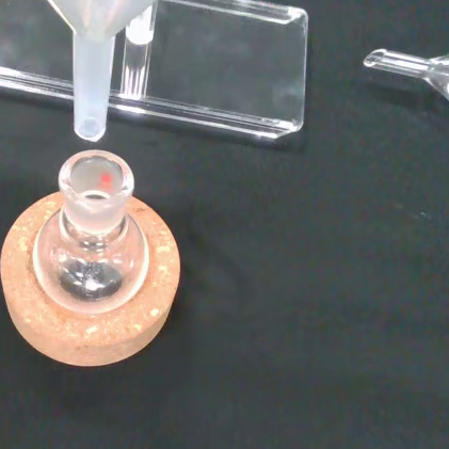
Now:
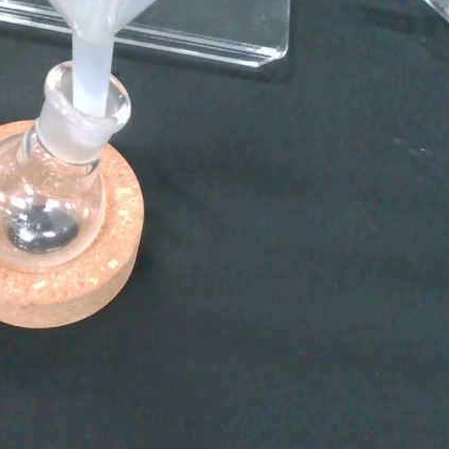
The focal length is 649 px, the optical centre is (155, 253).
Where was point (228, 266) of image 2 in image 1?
[250, 314]
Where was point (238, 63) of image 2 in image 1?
[259, 134]
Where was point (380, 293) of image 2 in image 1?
[384, 342]
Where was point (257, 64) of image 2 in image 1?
[276, 136]
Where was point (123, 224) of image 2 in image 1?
[162, 278]
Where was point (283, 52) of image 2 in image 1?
[299, 126]
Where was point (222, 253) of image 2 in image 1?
[245, 303]
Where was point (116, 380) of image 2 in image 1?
[153, 413]
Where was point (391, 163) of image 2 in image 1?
[394, 226]
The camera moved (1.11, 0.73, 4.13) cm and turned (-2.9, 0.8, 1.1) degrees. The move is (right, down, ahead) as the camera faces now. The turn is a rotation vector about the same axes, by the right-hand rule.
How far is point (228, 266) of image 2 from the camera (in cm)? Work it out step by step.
Same point in image 1: (250, 314)
Lens distortion: small
Without the rotation = (250, 314) rotated by (2.9, -0.8, -1.1) degrees = (241, 279)
Parallax in x = 241 - 228 = 13 px
Pixels from centre = 241 - 155 = 86 px
Depth = (focal length * move right - pixels from centre * move ahead) / parallax = (649 * 1.11 - 86 * 4.13) / 13 = (720.39 - 355.18) / 13 = 365.21 / 13 = 28.1 cm
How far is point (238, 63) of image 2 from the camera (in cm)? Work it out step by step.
Same point in image 1: (259, 134)
Lens distortion: small
Without the rotation = (259, 134) rotated by (2.9, -0.8, -1.1) degrees = (248, 98)
Parallax in y = 98 - 63 = 35 px
Pixels from centre = 98 - 253 = -155 px
Depth = (focal length * move down - pixels from centre * move ahead) / parallax = (649 * 0.73 - (-155) * 4.13) / 35 = (473.77 - (-640.15)) / 35 = 1113.92 / 35 = 31.8 cm
